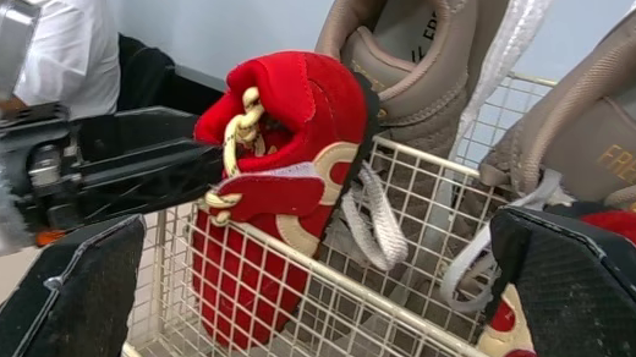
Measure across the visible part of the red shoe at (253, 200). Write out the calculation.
Physical span: about 14.1 cm
Edges: (202, 314), (320, 55)
Apparent span = sqrt((320 - 202)^2 + (314 - 55)^2) = 285 px
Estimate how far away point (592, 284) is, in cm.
7.0
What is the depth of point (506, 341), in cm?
15.3
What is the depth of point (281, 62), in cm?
20.0
